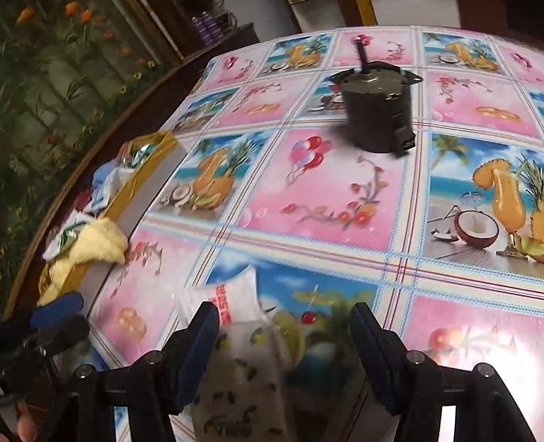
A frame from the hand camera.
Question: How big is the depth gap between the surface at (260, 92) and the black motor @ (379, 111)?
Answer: approximately 20.2 centimetres

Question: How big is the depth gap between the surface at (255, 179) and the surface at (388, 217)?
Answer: approximately 7.7 centimetres

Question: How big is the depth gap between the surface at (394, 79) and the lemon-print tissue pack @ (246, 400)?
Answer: approximately 6.2 centimetres

